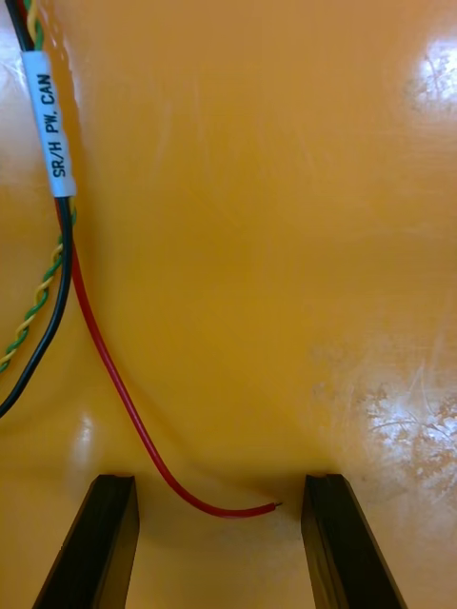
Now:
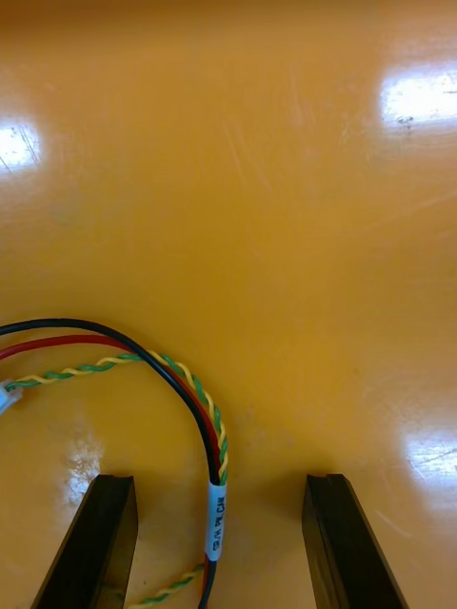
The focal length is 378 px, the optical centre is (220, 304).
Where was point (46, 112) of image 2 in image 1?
out of view
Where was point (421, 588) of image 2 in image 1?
out of view
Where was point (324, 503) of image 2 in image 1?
on the gripper
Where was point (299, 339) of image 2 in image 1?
out of view
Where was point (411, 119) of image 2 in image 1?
out of view
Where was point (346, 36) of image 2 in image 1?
out of view
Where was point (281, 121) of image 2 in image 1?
out of view
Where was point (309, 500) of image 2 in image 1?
on the gripper
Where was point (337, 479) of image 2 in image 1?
on the gripper
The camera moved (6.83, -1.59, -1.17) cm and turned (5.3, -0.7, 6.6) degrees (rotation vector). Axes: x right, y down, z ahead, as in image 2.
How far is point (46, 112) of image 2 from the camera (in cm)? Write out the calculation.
Match in image 1: out of view, so can't triangulate
Depth by eye ≈ 8.1 cm
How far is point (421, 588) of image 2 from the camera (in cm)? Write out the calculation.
Match in image 1: out of view, so can't triangulate
Depth by eye ≈ 11.0 cm
